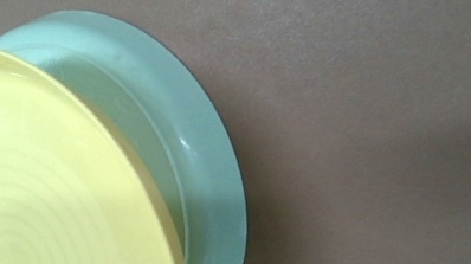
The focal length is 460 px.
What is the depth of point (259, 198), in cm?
19.2
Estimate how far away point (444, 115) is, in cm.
15.6
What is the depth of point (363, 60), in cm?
16.5
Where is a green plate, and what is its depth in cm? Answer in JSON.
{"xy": [182, 147], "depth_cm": 19.4}
